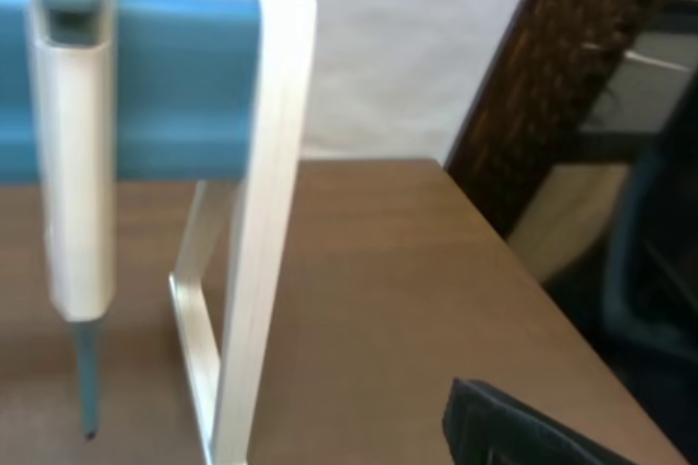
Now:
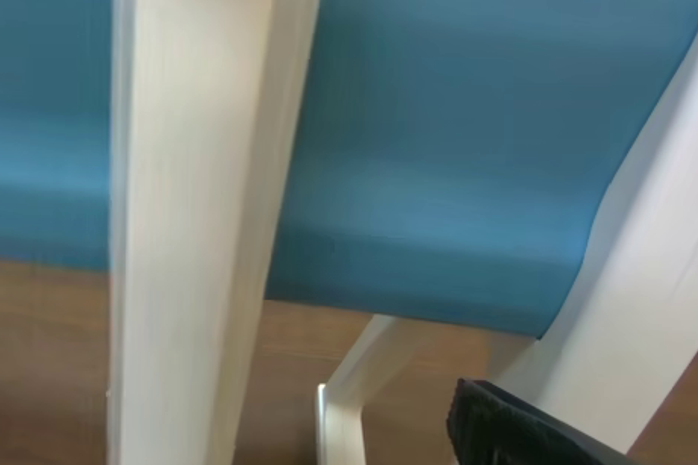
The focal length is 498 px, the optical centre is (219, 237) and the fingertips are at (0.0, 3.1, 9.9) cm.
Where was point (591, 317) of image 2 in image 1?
[253, 164]
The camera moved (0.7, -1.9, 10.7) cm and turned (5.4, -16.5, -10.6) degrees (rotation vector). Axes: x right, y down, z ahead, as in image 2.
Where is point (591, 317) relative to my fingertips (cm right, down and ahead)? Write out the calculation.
In image 1: (253, 164)
Lens distortion: small
With the camera's turn undone = (253, 164) rotated by (-5.4, 16.5, 10.6) degrees = (412, 230)
Disparity in x = 412 - 591 = -179 px
Pixels from centre = 412 - 219 = 193 px
Depth = (focal length × move right - pixels from centre × move ahead) / disparity = (498 × 0.7 - 193 × 10.7) / (-179) = (348.6 - 2065.1) / (-179) = -1716.5 / (-179) = 9.6 cm
Right of the camera = (x - centre x) × depth / focal length = (591 - 219) × 9.6 / 498 = 7.2 cm
Down from the camera = (y - centre y) × depth / focal length = (317 - 237) × 9.6 / 498 = 1.5 cm
Offset = (right, down, depth) - fingertips = (7.2, 1.5, 9.6) - (0.0, 3.1, 9.9) = (7.2, -1.6, -0.3) cm
Between the fingers? no
